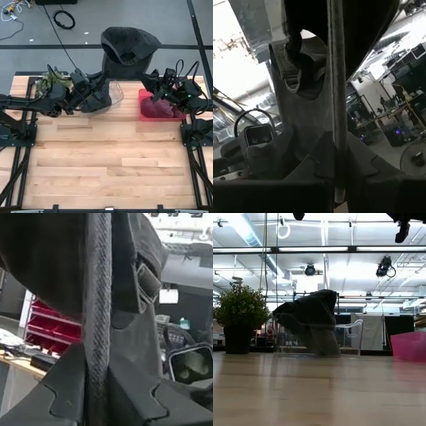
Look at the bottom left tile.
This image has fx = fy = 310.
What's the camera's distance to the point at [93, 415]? Approx. 0.3 ft
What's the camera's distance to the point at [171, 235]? Approx. 16.3 ft
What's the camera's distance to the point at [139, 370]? Approx. 0.3 ft
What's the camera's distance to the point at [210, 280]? Approx. 16.5 ft
